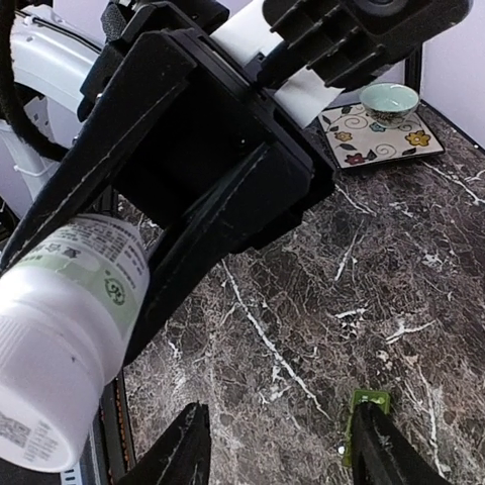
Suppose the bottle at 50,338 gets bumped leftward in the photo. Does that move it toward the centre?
No
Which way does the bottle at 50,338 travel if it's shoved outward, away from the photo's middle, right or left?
Left
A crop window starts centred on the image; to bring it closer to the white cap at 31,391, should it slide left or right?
Left
